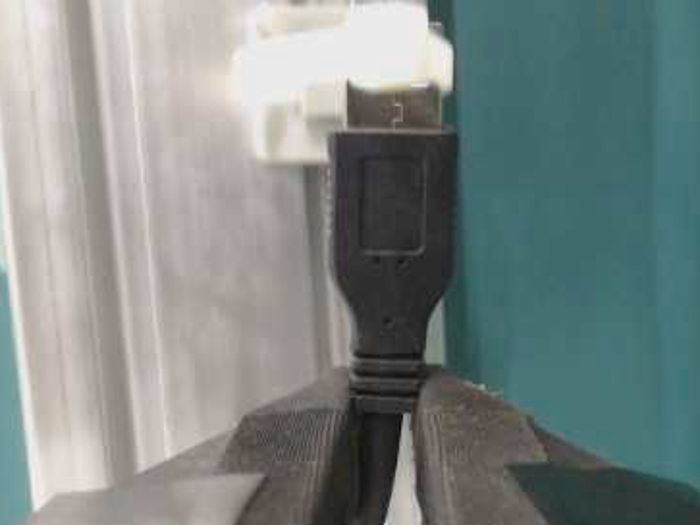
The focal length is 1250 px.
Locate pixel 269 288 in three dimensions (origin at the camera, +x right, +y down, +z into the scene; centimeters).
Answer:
(-1.2, 0.4, 18.8)

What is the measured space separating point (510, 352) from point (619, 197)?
0.104 feet

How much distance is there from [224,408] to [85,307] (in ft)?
0.083

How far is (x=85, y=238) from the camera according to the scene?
7.26 inches

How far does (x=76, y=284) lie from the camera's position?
7.26 inches

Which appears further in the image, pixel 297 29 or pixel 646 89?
pixel 646 89

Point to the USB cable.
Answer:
[394,232]

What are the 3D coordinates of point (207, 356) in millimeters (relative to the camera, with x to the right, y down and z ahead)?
(-21, 14, 188)

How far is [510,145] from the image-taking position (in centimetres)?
20.6

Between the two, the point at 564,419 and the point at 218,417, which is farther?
the point at 564,419

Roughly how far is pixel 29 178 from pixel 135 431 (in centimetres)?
4.0

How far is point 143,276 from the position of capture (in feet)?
0.611

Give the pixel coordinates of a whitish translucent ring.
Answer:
[342,78]

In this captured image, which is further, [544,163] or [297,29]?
[544,163]

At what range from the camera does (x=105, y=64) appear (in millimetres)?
184

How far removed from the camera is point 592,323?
0.692 feet

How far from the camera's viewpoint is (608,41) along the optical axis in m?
0.206

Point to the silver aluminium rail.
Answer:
(162, 184)

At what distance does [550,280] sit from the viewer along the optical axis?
20.9 centimetres
